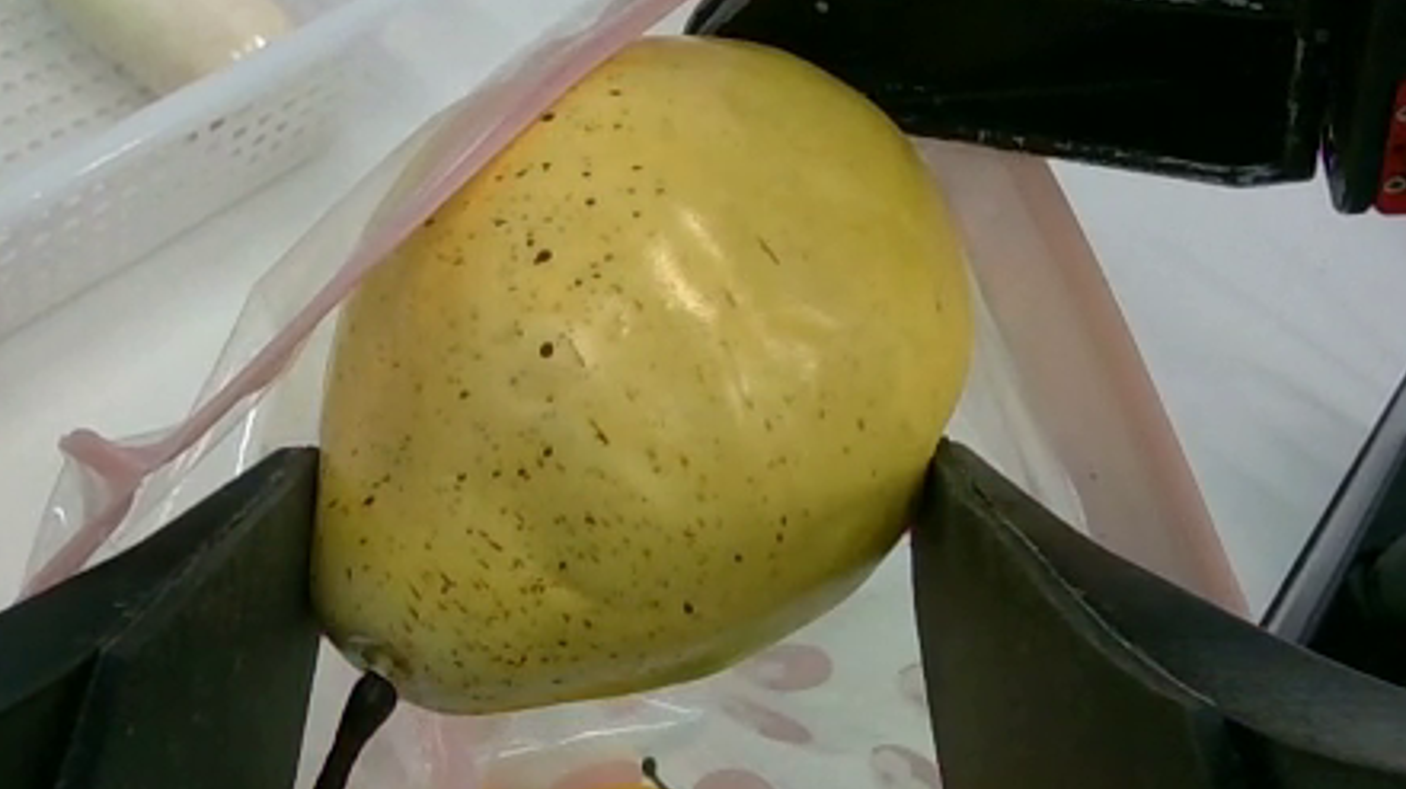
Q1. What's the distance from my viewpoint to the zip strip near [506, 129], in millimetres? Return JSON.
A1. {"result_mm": 130}

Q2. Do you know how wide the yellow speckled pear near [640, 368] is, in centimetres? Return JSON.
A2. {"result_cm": 5.7}

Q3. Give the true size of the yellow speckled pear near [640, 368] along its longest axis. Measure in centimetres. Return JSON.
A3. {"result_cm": 8.1}

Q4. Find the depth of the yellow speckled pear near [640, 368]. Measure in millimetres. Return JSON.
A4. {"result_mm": 118}

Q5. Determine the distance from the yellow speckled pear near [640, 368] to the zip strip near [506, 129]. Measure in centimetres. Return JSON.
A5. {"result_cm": 3.0}

